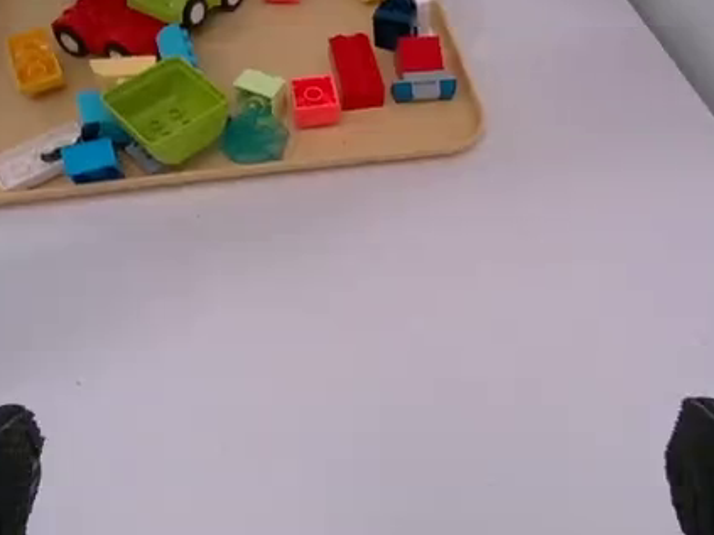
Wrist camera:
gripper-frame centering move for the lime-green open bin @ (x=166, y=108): left 13.7 centimetres, down 7.6 centimetres
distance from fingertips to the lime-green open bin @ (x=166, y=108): 41.1 centimetres
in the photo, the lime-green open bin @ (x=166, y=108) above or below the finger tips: above
